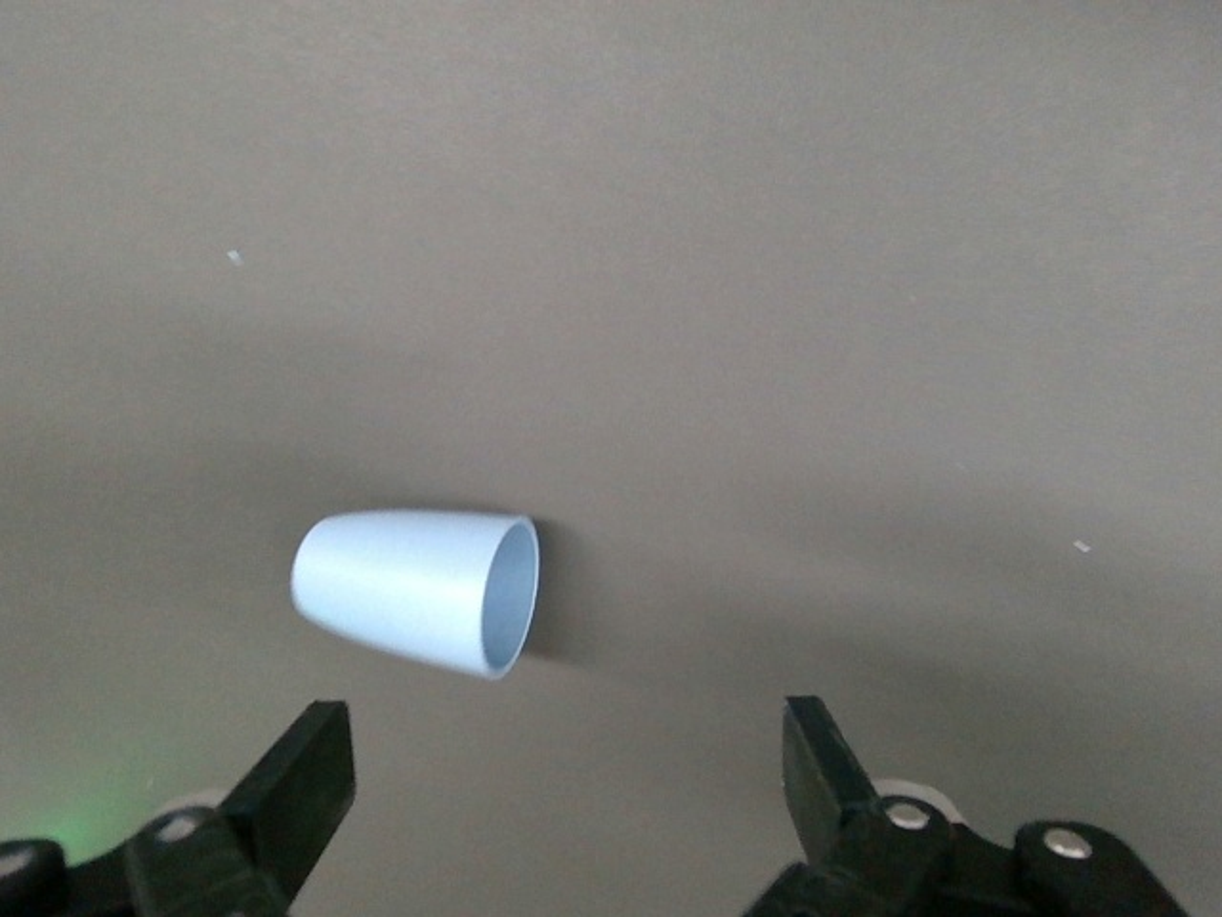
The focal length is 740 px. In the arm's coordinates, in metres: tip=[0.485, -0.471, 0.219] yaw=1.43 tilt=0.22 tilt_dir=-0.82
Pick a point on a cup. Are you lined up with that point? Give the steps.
Cup: at (417, 583)
Spot straight below the gripper: (655, 477)
Offset right in the picture ~ -0.106 m
Offset up in the picture ~ -0.035 m
Picture right, in the arm's axes = (cos(yaw), sin(yaw)) = (cos(1.43), sin(1.43)) = (0.140, 0.990)
Picture up, in the arm's axes = (-sin(yaw), cos(yaw)) = (-0.990, 0.140)
Move = offset right * picture right + offset up * picture up = -0.106 * (0.140, 0.990) + (-0.035) * (-0.990, 0.140) = (0.020, -0.110) m
Goal = tip + move = (0.485, -0.471) + (0.020, -0.110) = (0.505, -0.581) m
Length of the move = sqrt(0.020**2 + (-0.110)**2) = 0.112 m
Lined up (within 0.02 m)? 0.112 >= 0.02, so no
